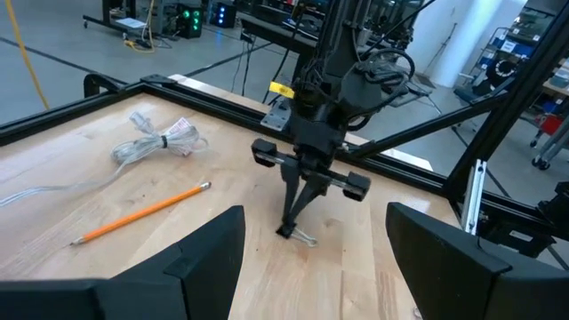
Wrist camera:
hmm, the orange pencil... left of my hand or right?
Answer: left
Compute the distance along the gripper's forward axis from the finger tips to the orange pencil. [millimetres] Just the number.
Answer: 197
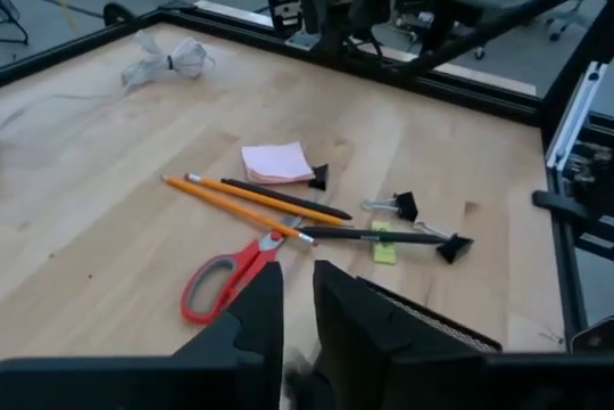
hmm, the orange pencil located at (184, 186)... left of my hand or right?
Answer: left
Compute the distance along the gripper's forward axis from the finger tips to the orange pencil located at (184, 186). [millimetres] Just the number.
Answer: 284
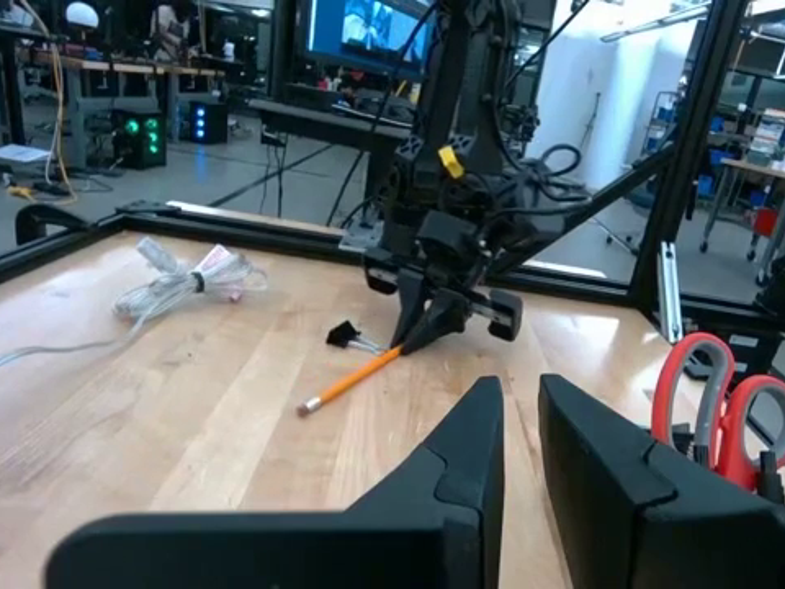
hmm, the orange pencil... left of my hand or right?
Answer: left
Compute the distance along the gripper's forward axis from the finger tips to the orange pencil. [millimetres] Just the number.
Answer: 301
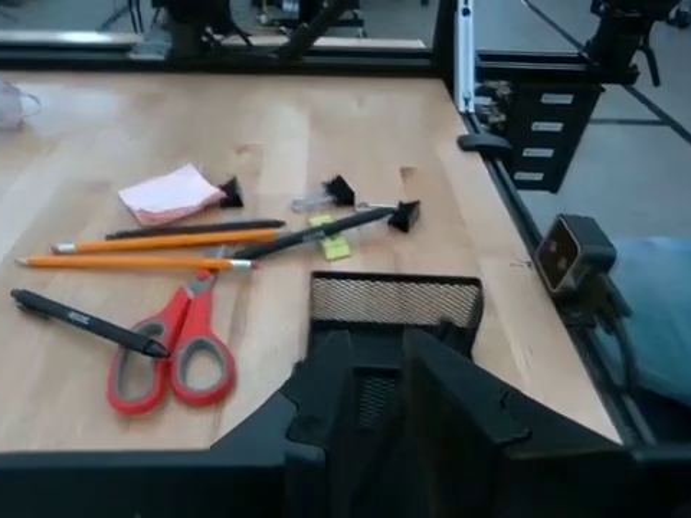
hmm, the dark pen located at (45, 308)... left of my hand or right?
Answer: left
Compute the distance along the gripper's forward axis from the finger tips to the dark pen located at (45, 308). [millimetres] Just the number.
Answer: 185
